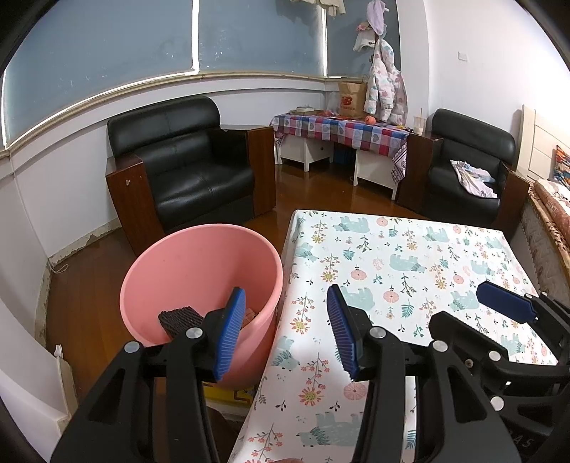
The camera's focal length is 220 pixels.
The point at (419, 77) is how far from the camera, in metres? 1.270 metres
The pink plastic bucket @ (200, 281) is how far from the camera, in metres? 0.376 metres
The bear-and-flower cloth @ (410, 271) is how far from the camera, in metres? 0.300 metres
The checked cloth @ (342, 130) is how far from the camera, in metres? 1.531 metres
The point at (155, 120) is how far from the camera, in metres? 1.083 metres
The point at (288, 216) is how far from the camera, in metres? 1.378 metres
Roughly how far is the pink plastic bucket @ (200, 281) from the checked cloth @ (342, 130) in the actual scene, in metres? 1.580 metres
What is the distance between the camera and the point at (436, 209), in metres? 1.209 metres
